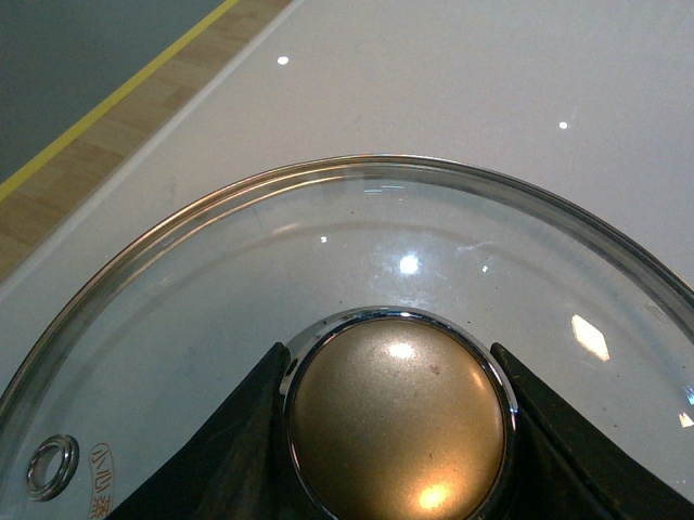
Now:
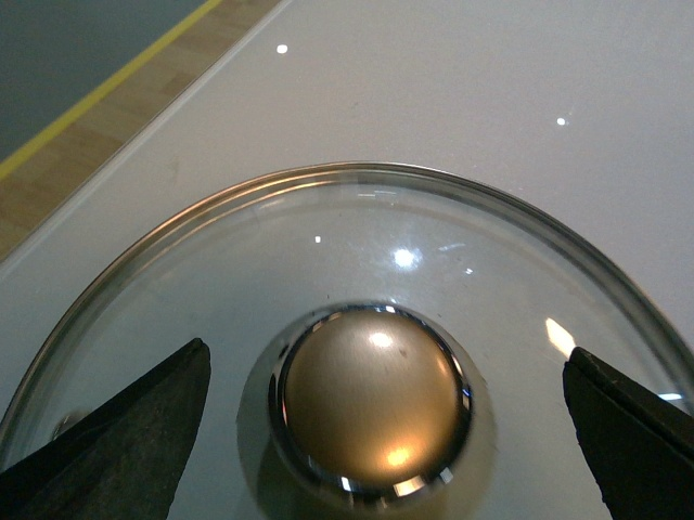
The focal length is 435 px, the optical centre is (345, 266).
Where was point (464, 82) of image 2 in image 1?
[478, 71]
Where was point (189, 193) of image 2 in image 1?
[183, 194]
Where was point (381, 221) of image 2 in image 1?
[395, 218]
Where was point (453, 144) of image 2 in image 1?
[470, 134]
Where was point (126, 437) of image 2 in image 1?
on the gripper
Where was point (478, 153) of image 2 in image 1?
[498, 143]
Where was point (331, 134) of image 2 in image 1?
[336, 128]
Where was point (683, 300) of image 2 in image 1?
out of view
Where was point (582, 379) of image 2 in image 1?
on the gripper
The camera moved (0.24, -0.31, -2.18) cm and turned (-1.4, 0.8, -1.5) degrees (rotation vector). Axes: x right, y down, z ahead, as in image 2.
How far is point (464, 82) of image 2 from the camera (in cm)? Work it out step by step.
In image 1: (478, 71)
Lens distortion: small
Without the rotation = (478, 71) rotated by (1.4, -0.8, 1.5) degrees = (478, 62)
Disparity in y = 62 - 82 = -20 px
Pixels from centre = 62 - 266 = -204 px
Depth = (focal length × move down - pixels from centre × move ahead) / disparity = (435 × (-0.31) - (-204) × (-2.18)) / (-20) = (-134.85 - 444.72) / (-20) = -579.57 / (-20) = 29.0 cm
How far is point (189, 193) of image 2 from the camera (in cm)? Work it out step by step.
In image 1: (183, 194)
Lens distortion: small
Without the rotation = (183, 194) rotated by (1.4, -0.8, 1.5) degrees = (177, 178)
Disparity in y = 178 - 193 = -15 px
Pixels from centre = 178 - 266 = -88 px
Depth = (focal length × move down - pixels from centre × move ahead) / disparity = (435 × (-0.31) - (-88) × (-2.18)) / (-15) = (-134.85 - 191.84) / (-15) = -326.69 / (-15) = 21.8 cm
